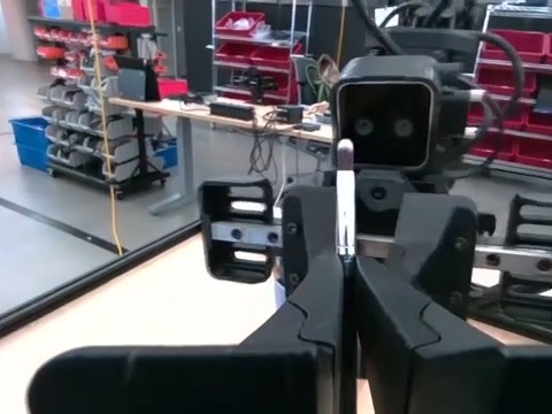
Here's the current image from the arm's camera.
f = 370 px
distant one of point (284,22), point (151,213): point (284,22)
point (8,191) camera depth: 3.0 meters
measured distance point (381,280) to point (151,213): 2.8 meters
